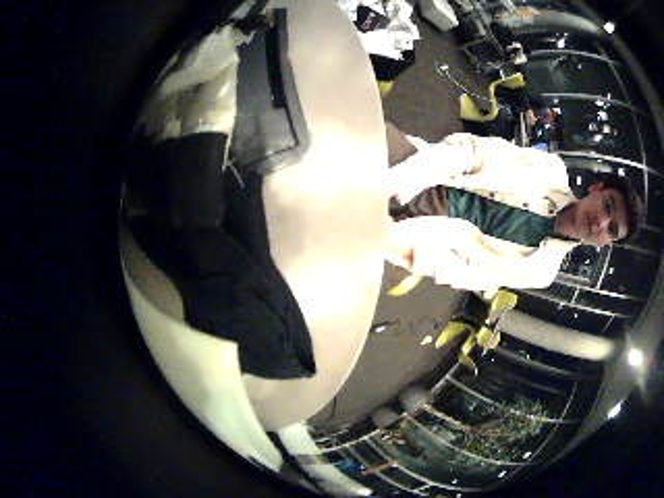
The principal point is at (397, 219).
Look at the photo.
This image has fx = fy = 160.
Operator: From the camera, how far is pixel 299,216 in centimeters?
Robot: 12.5
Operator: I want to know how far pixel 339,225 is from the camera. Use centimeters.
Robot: 15.0
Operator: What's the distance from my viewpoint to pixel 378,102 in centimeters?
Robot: 15.6
